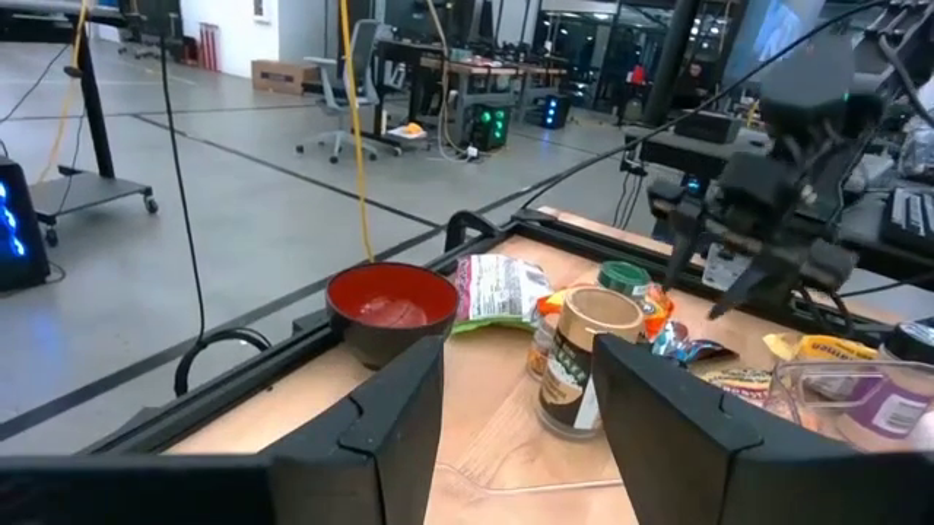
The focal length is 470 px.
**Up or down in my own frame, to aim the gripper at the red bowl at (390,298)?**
Down.

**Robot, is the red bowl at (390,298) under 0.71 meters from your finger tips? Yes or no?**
Yes.

